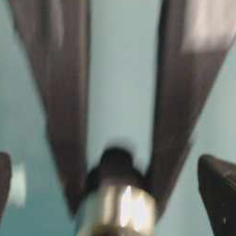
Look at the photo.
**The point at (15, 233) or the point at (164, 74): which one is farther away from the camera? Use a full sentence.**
Of the point at (15, 233) and the point at (164, 74), the one with the larger depth is the point at (15, 233).

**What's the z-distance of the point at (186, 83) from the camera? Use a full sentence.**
Relative to the camera, the point at (186, 83) sits at a depth of 15.0 cm.

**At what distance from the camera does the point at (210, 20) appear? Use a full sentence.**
The picture puts the point at (210, 20) at a depth of 15.1 cm.

